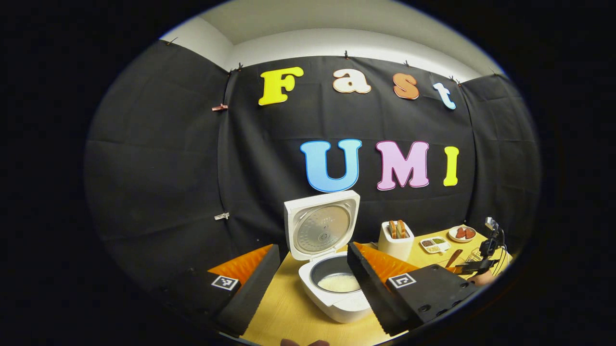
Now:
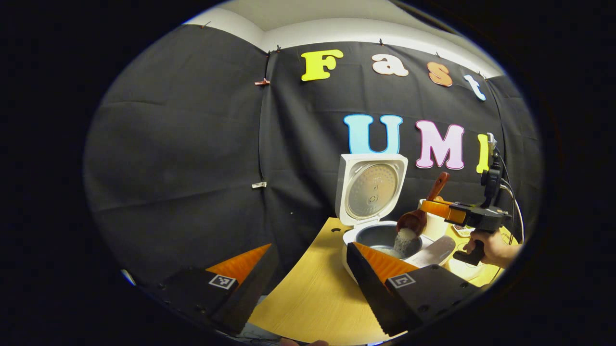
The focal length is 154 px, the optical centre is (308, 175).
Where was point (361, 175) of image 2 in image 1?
[307, 219]
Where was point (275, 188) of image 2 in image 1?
[238, 218]
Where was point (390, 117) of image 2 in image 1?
[348, 142]
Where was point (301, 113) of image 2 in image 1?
[258, 141]
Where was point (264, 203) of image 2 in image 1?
[230, 233]
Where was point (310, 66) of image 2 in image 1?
[268, 87]
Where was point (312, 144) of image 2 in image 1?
[269, 174]
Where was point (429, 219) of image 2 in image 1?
[390, 244]
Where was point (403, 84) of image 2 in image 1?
[364, 102]
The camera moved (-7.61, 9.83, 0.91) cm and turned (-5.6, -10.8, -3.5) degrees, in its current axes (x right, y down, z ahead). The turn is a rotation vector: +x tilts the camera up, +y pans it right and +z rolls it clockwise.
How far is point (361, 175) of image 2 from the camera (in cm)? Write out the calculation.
Same point in image 1: (307, 219)
Lens distortion: too large to triangulate
Estimated depth ~ 39.9 cm
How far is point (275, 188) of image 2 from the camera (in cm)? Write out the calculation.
Same point in image 1: (238, 218)
Lens distortion: too large to triangulate
Estimated depth ~ 94.3 cm
